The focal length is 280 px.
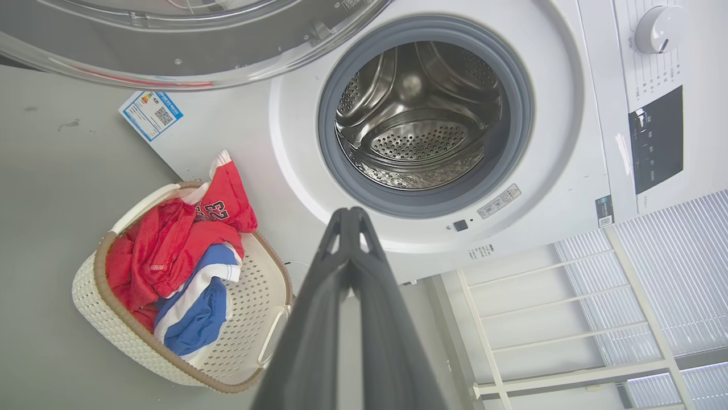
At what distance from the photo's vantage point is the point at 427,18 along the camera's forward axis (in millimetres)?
381

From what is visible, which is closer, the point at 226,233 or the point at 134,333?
the point at 134,333

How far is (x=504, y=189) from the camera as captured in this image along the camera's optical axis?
1.650ft

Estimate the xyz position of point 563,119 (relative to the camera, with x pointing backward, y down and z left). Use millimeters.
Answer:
(-417, -120, -309)

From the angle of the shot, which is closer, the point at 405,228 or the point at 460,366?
the point at 405,228

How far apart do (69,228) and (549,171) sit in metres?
0.768

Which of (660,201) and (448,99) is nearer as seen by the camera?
(660,201)

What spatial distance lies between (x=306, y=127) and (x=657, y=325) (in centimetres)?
224.4

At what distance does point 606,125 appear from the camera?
407 millimetres

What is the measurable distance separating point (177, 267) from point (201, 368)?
211 mm

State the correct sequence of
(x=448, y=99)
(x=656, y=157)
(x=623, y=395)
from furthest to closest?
(x=623, y=395) > (x=448, y=99) > (x=656, y=157)

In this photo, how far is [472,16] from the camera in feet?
1.220

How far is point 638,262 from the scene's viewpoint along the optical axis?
63.57 inches

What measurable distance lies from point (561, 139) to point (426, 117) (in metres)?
0.440

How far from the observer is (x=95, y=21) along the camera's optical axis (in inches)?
8.20

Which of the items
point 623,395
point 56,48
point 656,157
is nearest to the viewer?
point 56,48

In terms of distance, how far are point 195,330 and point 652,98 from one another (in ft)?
2.535

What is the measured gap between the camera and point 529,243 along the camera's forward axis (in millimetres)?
534

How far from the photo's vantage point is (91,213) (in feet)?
1.428

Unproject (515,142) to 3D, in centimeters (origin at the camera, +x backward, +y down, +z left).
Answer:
(-45.1, -9.1, -24.9)

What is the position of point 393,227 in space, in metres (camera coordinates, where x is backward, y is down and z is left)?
(-0.582, 0.060, -0.065)

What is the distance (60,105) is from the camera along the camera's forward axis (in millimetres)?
445

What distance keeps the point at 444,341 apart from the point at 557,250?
0.907 metres
